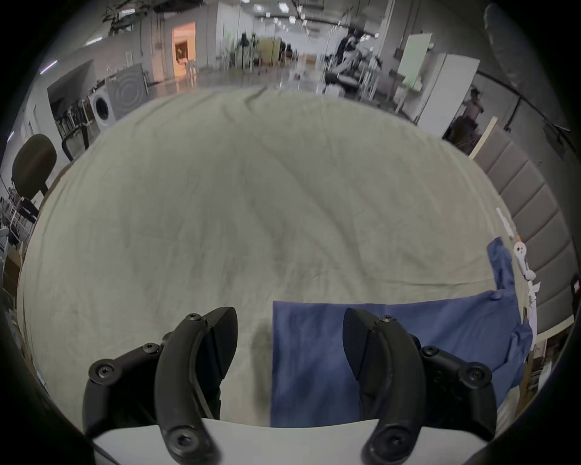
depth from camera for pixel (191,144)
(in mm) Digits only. 261
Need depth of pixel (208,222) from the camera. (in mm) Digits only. 178
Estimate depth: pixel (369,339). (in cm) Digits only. 7.1
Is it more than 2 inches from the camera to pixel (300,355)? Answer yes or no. Yes
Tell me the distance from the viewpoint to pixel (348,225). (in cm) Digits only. 20.1
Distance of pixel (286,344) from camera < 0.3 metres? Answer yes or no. Yes
